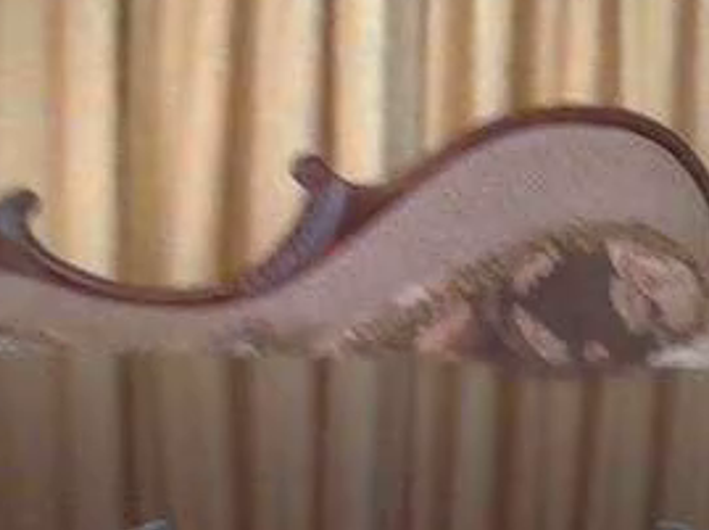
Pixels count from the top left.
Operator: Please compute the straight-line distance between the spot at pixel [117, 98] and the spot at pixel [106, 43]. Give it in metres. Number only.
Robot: 0.130
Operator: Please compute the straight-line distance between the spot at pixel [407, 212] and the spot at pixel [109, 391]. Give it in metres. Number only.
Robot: 1.348
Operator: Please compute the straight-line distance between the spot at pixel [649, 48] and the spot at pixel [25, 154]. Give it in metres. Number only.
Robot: 1.538
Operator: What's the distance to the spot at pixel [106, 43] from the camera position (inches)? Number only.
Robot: 96.6
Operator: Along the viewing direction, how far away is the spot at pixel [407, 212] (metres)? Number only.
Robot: 1.976
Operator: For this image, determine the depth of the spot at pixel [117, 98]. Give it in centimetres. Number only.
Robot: 246.7
